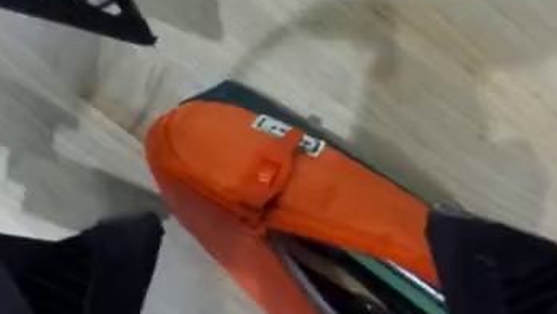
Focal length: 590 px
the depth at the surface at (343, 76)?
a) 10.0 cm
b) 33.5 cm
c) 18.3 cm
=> b
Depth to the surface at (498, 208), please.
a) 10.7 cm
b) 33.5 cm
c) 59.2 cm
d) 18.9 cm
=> b
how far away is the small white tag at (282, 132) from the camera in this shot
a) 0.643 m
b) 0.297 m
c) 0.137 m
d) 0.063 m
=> b
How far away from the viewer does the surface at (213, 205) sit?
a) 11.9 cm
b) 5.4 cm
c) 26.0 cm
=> c
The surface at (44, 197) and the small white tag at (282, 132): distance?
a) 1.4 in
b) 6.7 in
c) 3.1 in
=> b
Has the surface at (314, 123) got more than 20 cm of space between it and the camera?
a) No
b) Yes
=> b
